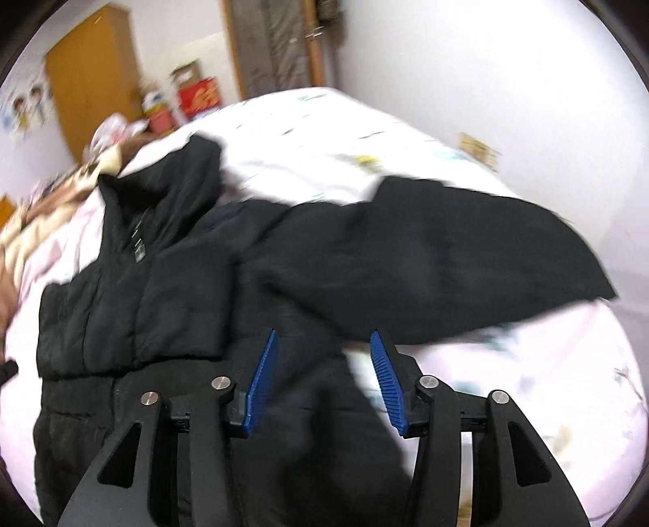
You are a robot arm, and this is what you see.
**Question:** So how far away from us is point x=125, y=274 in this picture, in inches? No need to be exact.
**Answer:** around 10 in

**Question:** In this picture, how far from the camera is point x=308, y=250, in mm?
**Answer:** around 227 mm

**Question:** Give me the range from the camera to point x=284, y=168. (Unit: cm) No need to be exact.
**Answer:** around 40 cm

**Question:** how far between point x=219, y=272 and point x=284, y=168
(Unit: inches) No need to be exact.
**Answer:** around 9 in

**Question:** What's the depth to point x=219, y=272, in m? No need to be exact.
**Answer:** around 0.24 m

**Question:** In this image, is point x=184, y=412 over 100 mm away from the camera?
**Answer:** nope

